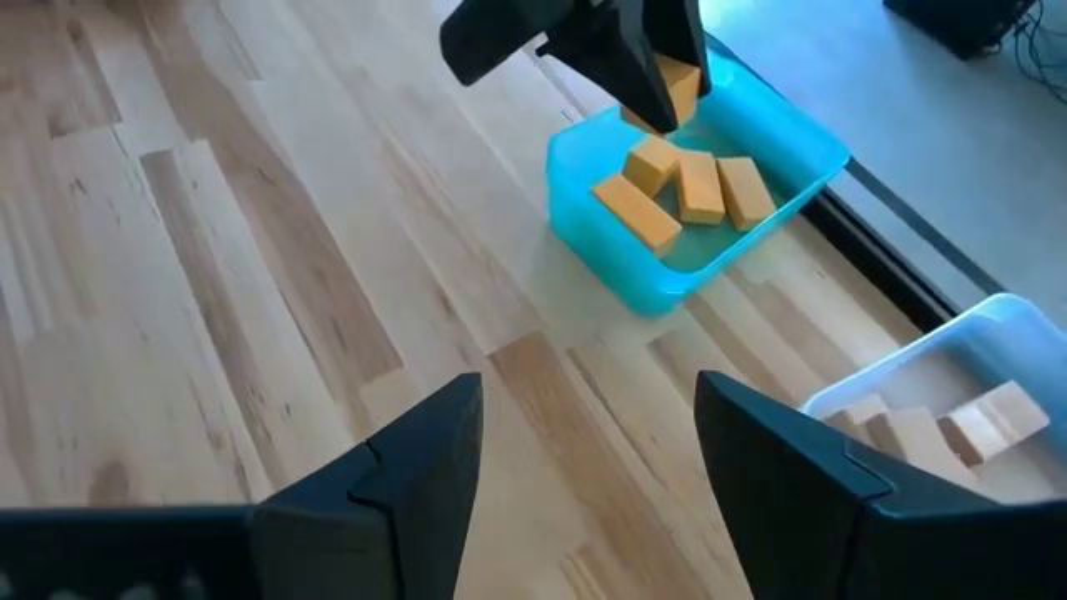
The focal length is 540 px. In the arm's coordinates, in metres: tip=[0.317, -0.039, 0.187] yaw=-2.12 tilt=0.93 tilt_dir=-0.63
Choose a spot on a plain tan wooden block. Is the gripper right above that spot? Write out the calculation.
Plain tan wooden block: pixel (1002, 417)
Where the gripper would land: (527, 544)
Offset right in the image ≈ 0.277 m
Offset up in the image ≈ 0.068 m
Image right, in the arm's axes = (cos(yaw), sin(yaw)) = (cos(-2.12), sin(-2.12)) = (-0.522, -0.853)
Image up, in the arm's axes = (-sin(yaw), cos(yaw)) = (0.853, -0.522)
Move = offset right * image right + offset up * image up = 0.277 * (-0.522, -0.853) + 0.068 * (0.853, -0.522) = (-0.087, -0.272) m
New position = tip + move = (0.317, -0.039) + (-0.087, -0.272) = (0.230, -0.311) m
Length of the move = sqrt((-0.087)^2 + (-0.272)^2) = 0.286 m
Lined up (within 0.02 m)? 0.286 >= 0.02, so no
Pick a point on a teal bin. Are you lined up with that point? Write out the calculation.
Teal bin: pixel (746, 124)
Where the gripper would land: (527, 544)
Offset right in the image ≈ 0.167 m
Offset up in the image ≈ 0.305 m
Image right, in the arm's axes = (cos(yaw), sin(yaw)) = (cos(-2.12), sin(-2.12)) = (-0.522, -0.853)
Image up, in the arm's axes = (-sin(yaw), cos(yaw)) = (0.853, -0.522)
Move = offset right * image right + offset up * image up = 0.167 * (-0.522, -0.853) + 0.305 * (0.853, -0.522) = (0.173, -0.302) m
New position = tip + move = (0.317, -0.039) + (0.173, -0.302) = (0.490, -0.341) m
Length of the move = sqrt(0.173^2 + (-0.302)^2) = 0.348 m
Lined up (within 0.02 m)? 0.348 >= 0.02, so no
